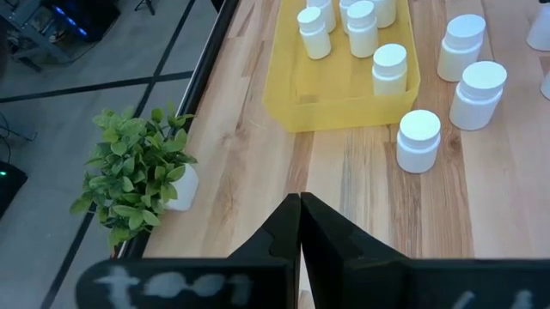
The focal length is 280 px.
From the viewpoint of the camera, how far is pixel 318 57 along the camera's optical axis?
0.45 metres

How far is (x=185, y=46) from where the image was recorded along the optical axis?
2070 mm

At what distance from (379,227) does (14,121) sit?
10.721 ft

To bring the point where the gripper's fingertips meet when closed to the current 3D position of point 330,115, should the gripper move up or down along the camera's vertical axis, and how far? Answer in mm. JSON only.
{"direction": "up", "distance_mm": 72}

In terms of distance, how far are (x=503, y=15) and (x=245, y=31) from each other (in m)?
0.42

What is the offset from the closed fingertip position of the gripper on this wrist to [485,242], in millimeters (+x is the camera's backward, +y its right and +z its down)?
(-153, 190, 63)

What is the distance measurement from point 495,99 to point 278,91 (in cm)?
25.7

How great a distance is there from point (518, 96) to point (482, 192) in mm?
129

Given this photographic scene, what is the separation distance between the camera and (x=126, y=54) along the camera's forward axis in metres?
2.32

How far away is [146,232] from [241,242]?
15.4 centimetres

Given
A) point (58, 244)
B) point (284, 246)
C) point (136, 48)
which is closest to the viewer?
point (284, 246)

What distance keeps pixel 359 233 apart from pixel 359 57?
16.07 inches

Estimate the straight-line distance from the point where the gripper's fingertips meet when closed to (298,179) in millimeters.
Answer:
255

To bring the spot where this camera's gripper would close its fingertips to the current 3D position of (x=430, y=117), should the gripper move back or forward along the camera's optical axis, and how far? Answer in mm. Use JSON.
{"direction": "forward", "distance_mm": 156}

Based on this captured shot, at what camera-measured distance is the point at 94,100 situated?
2152 mm

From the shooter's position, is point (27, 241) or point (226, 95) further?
point (27, 241)

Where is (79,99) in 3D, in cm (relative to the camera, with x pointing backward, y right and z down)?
(-223.7, -160.6, -47.2)

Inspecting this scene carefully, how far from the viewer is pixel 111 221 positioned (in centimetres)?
35.1

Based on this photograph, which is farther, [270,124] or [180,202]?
[270,124]

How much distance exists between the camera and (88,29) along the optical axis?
247.5 centimetres

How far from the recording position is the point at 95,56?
2.51 meters

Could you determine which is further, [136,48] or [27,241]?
[136,48]

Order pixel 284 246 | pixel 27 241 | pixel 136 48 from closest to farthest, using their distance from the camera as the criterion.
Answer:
1. pixel 284 246
2. pixel 27 241
3. pixel 136 48

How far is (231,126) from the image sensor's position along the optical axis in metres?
0.45

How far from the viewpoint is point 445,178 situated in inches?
11.88

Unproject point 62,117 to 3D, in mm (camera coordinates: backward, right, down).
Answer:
(-2193, -1712, -319)

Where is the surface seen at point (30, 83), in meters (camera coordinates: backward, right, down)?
(-2.712, -2.431, -0.725)
